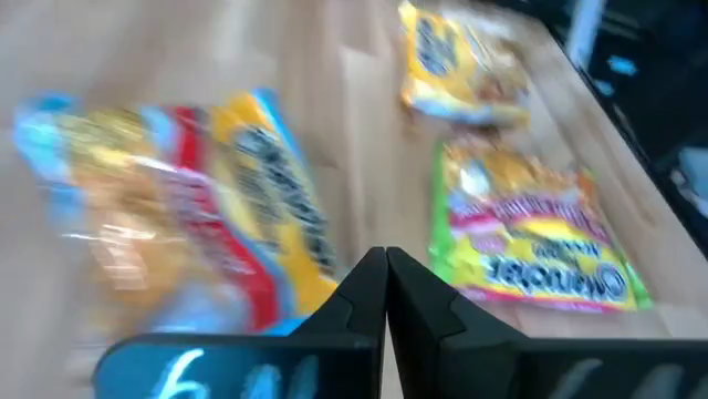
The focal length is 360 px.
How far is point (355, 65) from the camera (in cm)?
30.9
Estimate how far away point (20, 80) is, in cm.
19.9
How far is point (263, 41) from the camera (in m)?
0.288
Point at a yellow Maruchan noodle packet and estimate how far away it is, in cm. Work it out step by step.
Pixel: (466, 78)
Edge pixels: (406, 53), (526, 100)
Apparent size = √((526 - 406)² + (100 - 53)²) = 129 px
Real size ≈ 10.6 cm
Depth = focal length · real size / apparent size = 360 · 10.6 / 129 = 29.6 cm
